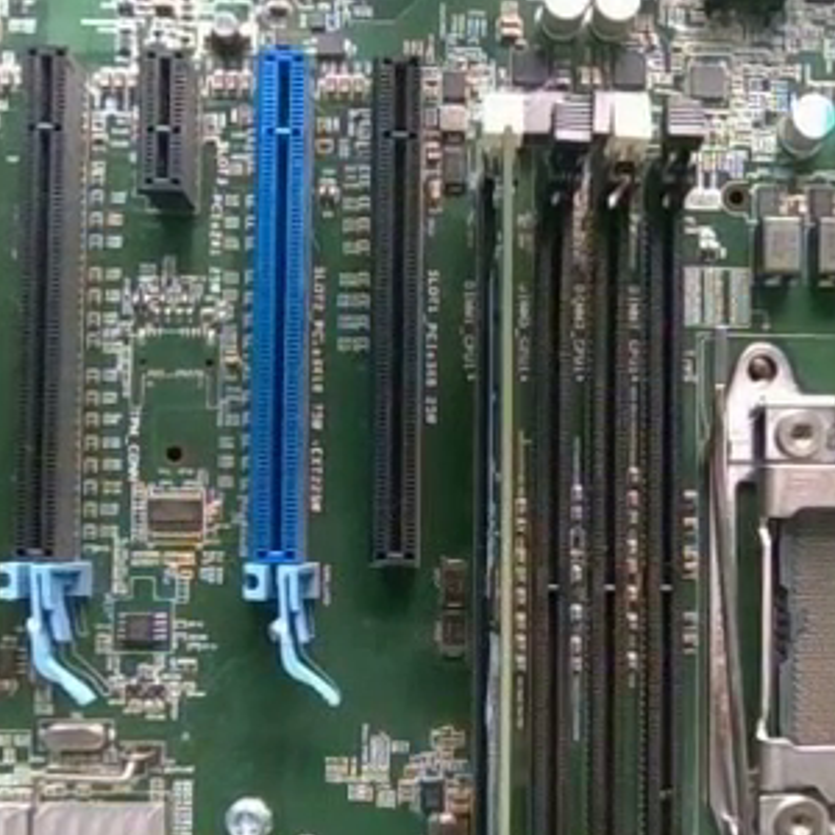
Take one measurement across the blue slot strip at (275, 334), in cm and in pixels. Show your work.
Real size ~ 10.9 cm
Edge pixels: (262, 54), (292, 677)
Size in pixels = sqrt((292 - 262)**2 + (677 - 54)**2) = 624 px
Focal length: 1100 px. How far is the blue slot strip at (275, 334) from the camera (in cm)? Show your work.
Depth = focal length * real size / size in pixels = 1100 * 10.9 / 624 = 19.2 cm
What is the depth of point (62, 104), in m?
0.191
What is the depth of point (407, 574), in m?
0.200
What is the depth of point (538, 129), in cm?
19.7
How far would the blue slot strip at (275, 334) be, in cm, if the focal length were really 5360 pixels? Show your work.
Depth = focal length * real size / size in pixels = 5360 * 10.9 / 624 = 93.6 cm
